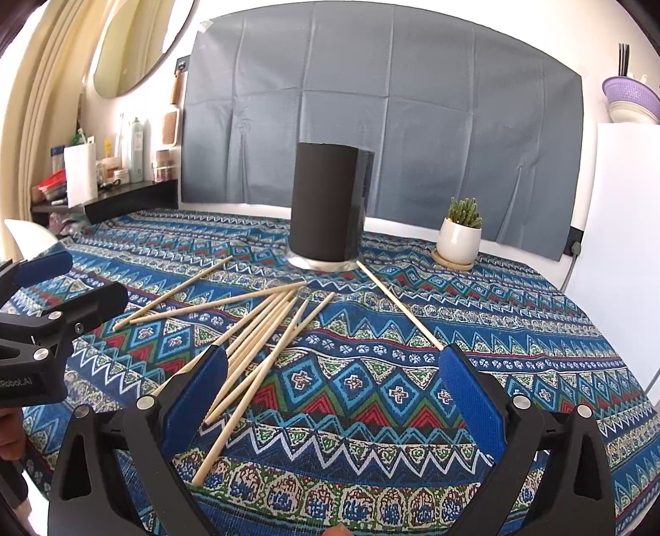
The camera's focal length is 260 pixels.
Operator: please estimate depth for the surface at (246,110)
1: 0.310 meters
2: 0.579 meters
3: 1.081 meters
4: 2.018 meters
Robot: 2: 0.579 meters
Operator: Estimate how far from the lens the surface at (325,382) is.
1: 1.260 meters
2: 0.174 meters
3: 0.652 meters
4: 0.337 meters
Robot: 2: 0.174 meters
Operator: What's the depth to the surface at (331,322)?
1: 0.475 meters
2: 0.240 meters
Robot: 2: 0.240 meters
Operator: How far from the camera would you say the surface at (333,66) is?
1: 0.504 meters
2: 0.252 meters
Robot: 1: 0.504 meters
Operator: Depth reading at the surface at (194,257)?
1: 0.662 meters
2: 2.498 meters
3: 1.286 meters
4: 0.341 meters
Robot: 4: 0.341 meters
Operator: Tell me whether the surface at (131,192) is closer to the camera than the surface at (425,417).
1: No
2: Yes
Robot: 1: No
